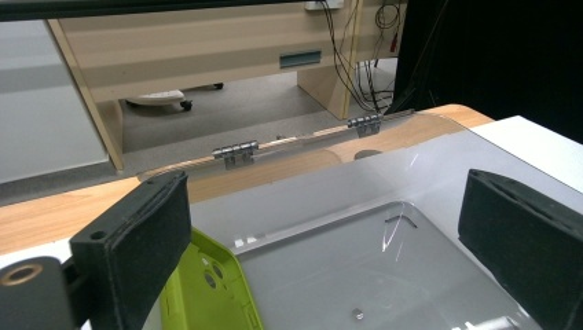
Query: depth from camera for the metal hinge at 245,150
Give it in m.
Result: 0.198
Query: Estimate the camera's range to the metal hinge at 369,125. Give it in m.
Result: 0.230
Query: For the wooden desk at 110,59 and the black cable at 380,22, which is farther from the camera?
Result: black cable
